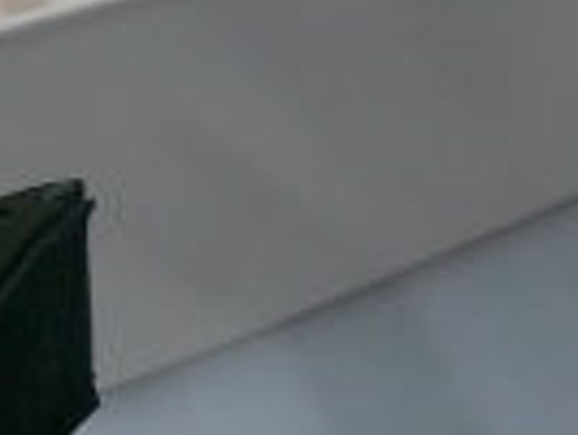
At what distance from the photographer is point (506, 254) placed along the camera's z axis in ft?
0.912

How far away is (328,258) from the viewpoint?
0.238 meters

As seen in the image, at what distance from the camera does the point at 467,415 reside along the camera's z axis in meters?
0.253

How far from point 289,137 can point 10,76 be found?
0.200ft

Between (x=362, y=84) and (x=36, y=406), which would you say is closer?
(x=36, y=406)

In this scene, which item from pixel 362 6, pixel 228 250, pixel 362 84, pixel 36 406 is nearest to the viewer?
pixel 36 406

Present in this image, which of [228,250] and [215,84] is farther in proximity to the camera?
[228,250]

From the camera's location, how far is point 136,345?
0.782 ft

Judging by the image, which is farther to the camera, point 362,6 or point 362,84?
point 362,84

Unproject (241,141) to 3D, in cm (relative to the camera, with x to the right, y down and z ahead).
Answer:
(-0.9, -1.5, 17.9)

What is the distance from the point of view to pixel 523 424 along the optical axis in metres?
0.251

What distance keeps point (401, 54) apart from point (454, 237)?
0.310 ft

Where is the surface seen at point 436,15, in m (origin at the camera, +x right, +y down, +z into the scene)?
(0.027, -0.036, 0.168)

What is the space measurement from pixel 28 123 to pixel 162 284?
0.243 feet

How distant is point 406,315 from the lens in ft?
0.882

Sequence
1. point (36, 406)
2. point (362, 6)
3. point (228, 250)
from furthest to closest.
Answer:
1. point (228, 250)
2. point (362, 6)
3. point (36, 406)

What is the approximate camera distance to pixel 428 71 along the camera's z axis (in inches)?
7.22

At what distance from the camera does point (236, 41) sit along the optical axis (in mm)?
153

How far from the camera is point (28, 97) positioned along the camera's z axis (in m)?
0.146

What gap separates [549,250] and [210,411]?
0.356 ft

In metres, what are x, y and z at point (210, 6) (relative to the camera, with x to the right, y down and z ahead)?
(-0.012, -0.032, 0.143)

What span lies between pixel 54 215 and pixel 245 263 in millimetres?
134

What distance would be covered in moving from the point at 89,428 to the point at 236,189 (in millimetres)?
96
